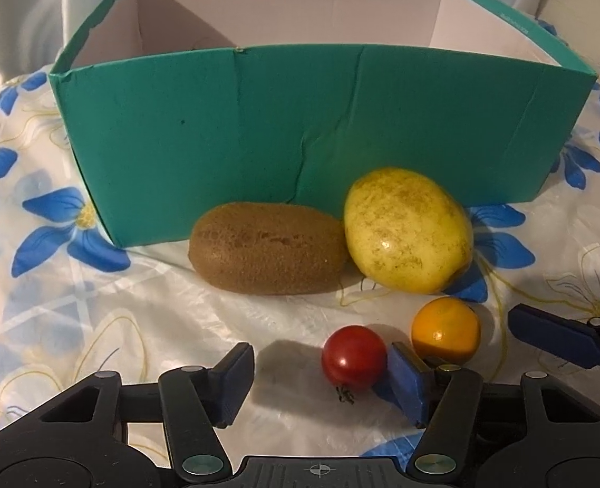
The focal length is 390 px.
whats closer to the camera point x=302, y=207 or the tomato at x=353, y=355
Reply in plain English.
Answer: Looking at point x=302, y=207 and the tomato at x=353, y=355, the camera sits closer to the tomato at x=353, y=355.
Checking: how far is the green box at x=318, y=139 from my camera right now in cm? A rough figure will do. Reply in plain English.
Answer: The distance from the camera to the green box at x=318, y=139 is 17 centimeters.
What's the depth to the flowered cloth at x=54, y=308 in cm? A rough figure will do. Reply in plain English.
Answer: The estimated depth of the flowered cloth at x=54, y=308 from the camera is 18 centimeters.
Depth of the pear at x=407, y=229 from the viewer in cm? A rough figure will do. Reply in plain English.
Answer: By my estimate, the pear at x=407, y=229 is 16 centimeters from the camera.
